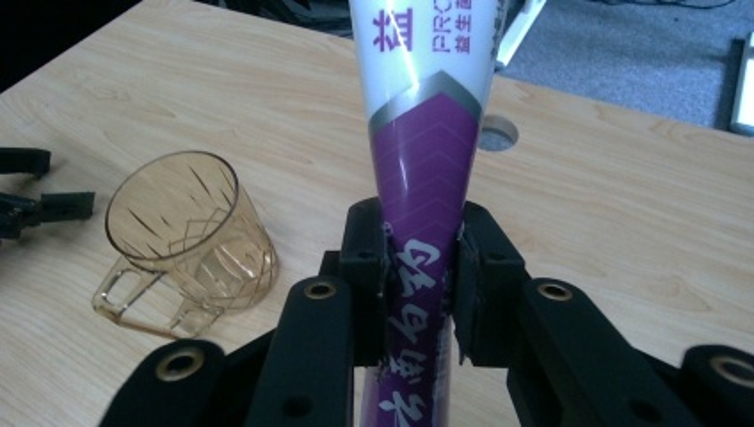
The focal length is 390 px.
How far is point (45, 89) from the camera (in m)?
0.470
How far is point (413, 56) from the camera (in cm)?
7.6
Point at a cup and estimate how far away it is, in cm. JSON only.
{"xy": [194, 269], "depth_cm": 21.9}
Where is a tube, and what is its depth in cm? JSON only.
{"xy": [427, 41], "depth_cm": 7.5}
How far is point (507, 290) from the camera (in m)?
0.076
